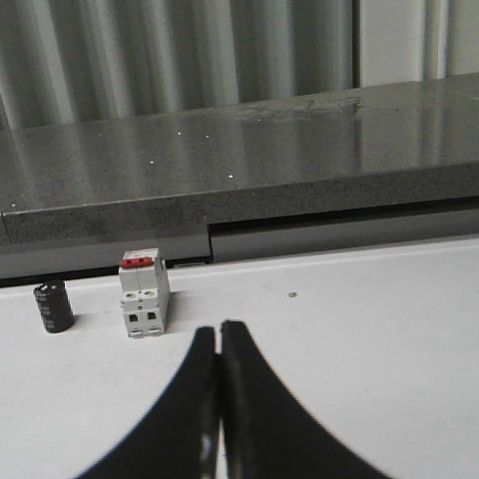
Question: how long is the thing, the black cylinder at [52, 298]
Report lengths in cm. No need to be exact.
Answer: Approx. 5 cm.

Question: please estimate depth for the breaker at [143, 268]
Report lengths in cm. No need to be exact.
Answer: Approx. 47 cm.

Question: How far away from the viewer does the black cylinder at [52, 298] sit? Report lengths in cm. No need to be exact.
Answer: Approx. 49 cm.

